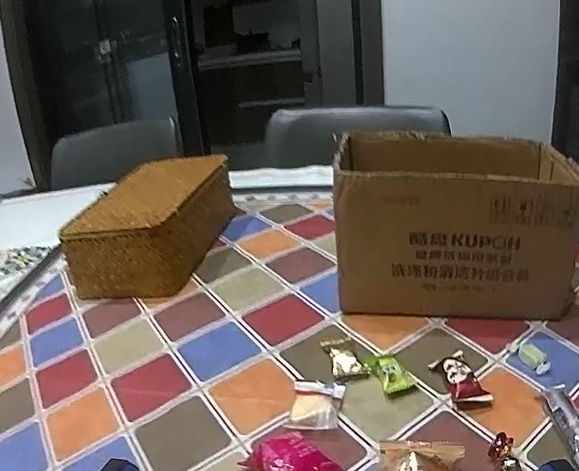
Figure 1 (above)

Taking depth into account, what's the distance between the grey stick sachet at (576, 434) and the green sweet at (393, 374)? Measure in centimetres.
15.7 cm
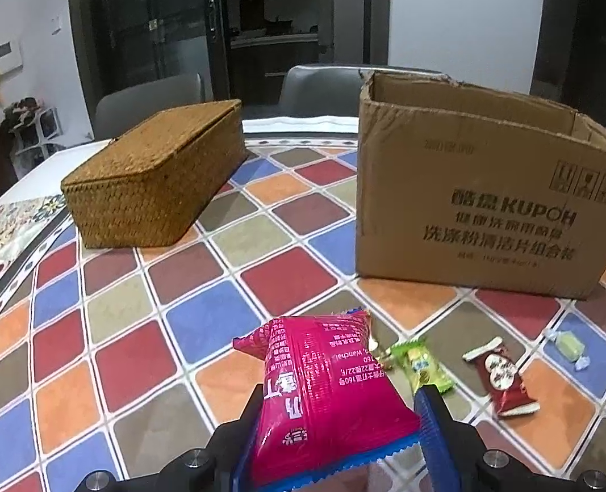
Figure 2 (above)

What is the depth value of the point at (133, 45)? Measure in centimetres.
145.5 cm
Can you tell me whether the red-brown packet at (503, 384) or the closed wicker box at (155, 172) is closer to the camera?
the red-brown packet
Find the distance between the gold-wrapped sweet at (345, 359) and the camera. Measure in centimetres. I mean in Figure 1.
39.2 cm
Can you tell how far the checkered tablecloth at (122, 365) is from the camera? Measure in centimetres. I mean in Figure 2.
24.3 cm
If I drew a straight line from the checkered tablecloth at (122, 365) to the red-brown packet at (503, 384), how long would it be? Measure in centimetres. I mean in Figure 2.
28.1 cm
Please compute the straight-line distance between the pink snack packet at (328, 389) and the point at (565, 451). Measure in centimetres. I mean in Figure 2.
19.7 cm
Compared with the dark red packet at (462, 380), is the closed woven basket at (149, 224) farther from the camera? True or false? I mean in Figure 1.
true
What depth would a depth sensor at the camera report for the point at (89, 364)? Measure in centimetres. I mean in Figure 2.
24.6 cm
